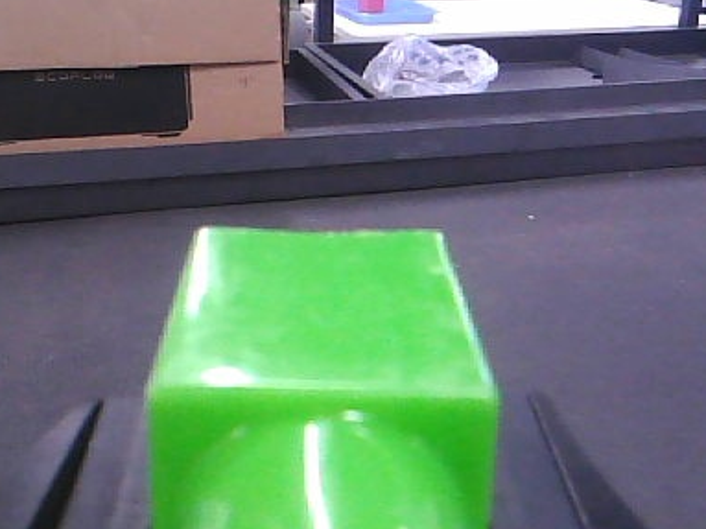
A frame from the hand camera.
What depth would a depth sensor at the camera report for the belt at (690,275)?
1) 22cm
2) 88cm
3) 44cm
-> 2)
depth from camera for the crumpled plastic bag at (430,69)
1) 119cm
2) 80cm
3) 53cm
4) 178cm
-> 4)
Please report the distance between the lens and the point at (139,493).
1) 6cm
2) 10cm
-> 2)
is the camera less than 7.7cm away from the glossy green block at (319,327)
1) Yes
2) No
-> 2)
How far does the camera sit from the point at (129,100)?
1) 188cm
2) 95cm
3) 24cm
4) 48cm
-> 2)
the depth at the point at (389,465)?
1) 9cm
2) 5cm
-> 1)
Depth of the point at (541,211) from the viewer?
1) 22cm
2) 224cm
3) 102cm
4) 47cm
-> 3)
